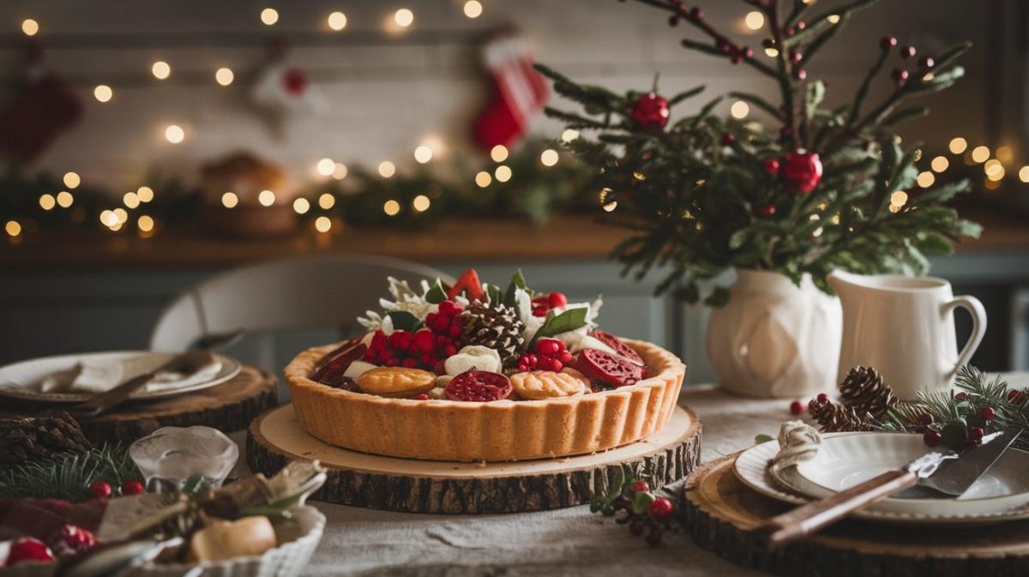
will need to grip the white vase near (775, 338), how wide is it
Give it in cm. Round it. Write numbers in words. eleven centimetres
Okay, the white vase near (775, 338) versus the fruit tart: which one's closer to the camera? the fruit tart
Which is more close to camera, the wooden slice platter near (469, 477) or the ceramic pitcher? the wooden slice platter
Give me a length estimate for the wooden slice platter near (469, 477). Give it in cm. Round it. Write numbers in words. thirty centimetres
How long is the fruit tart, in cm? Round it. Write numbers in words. twenty-eight centimetres
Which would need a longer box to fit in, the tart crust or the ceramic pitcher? the tart crust
